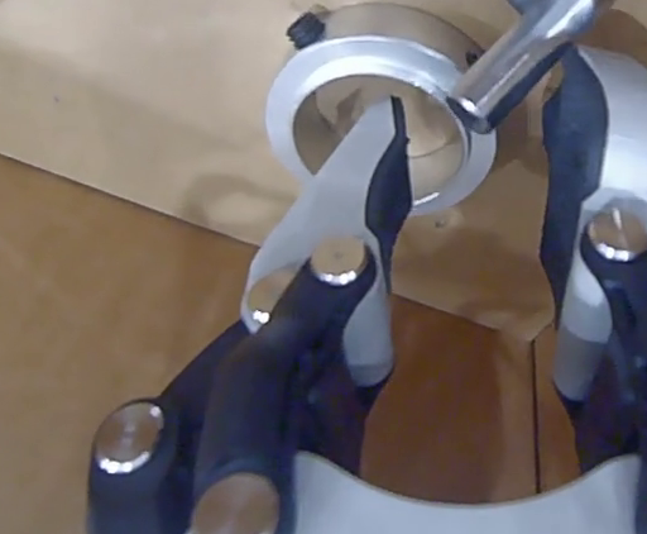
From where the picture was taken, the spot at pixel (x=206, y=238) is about 0.182 metres away.
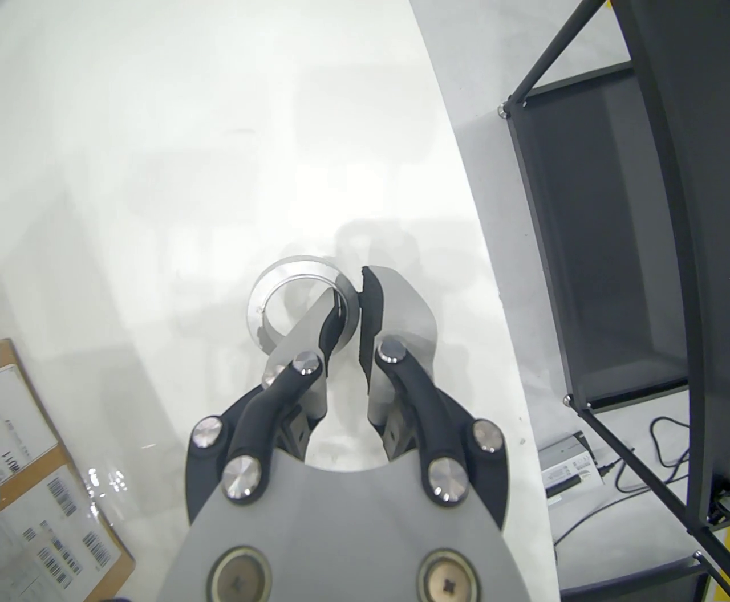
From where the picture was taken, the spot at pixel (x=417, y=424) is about 0.070 metres away.
